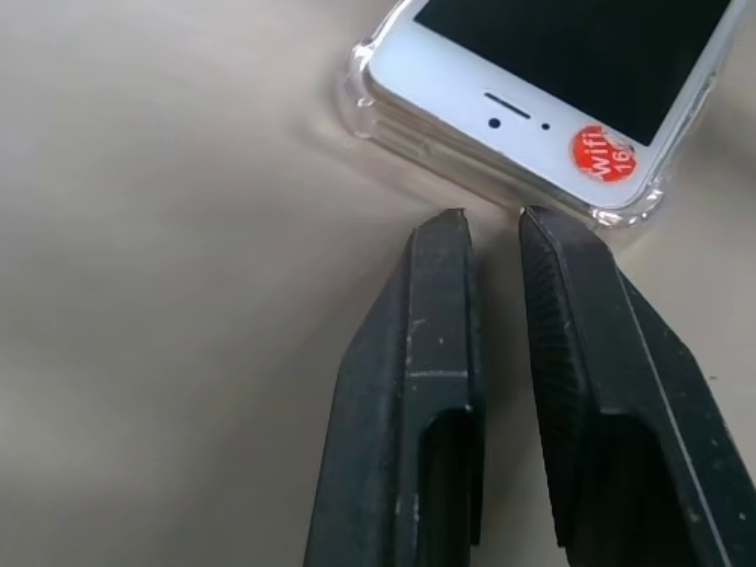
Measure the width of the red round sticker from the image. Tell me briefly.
Around 1.2cm across.

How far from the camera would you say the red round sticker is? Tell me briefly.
About 10.4cm.

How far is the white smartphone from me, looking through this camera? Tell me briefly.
11.4cm or so.

